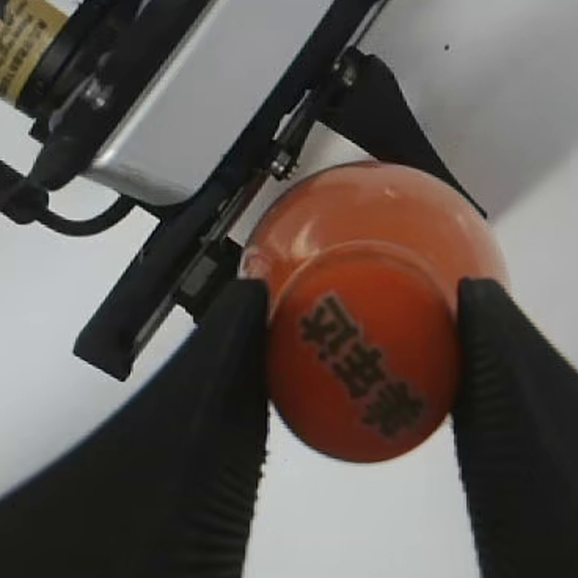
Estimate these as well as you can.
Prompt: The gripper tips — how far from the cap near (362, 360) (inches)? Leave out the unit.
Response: 0.4

